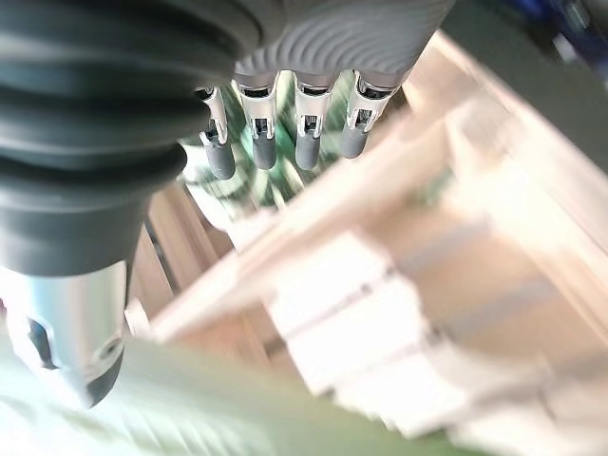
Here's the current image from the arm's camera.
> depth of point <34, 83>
4.0 centimeters
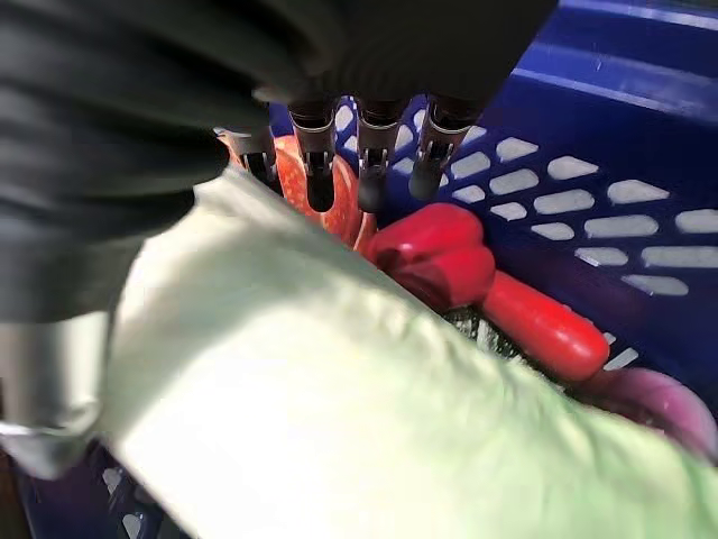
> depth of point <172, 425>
9.4 centimeters
